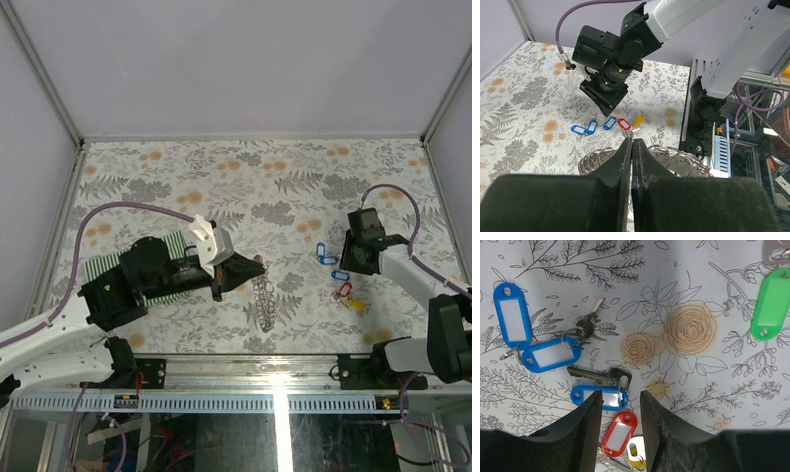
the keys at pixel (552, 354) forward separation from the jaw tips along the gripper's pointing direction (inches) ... 1.2
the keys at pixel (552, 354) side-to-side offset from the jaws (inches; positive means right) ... -2.1
